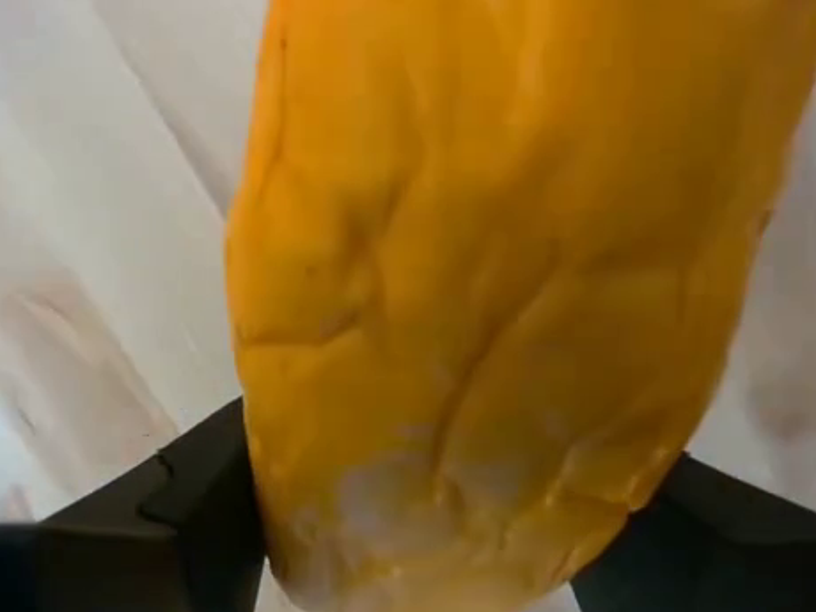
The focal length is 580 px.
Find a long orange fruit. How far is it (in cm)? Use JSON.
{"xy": [490, 268], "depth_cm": 5.5}
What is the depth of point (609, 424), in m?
0.061
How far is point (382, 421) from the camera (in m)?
0.063
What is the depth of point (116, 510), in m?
0.060
